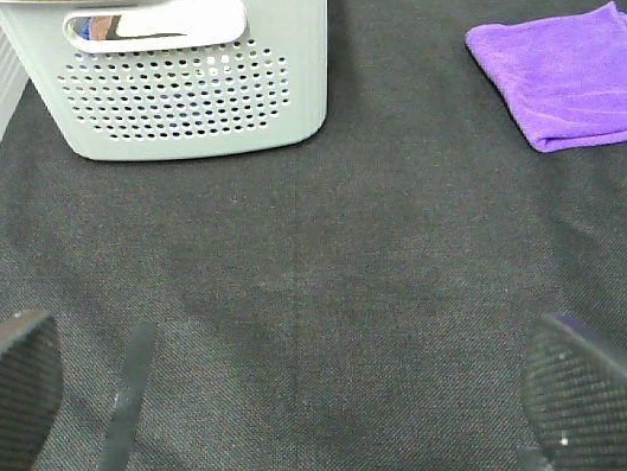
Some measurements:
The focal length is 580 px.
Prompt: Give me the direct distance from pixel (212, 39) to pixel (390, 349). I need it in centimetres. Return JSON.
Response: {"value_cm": 24}

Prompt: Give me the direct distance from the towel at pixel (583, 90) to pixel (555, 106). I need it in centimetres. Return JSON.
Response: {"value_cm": 3}

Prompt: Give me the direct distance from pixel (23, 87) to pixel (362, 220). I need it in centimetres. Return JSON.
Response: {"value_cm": 46}

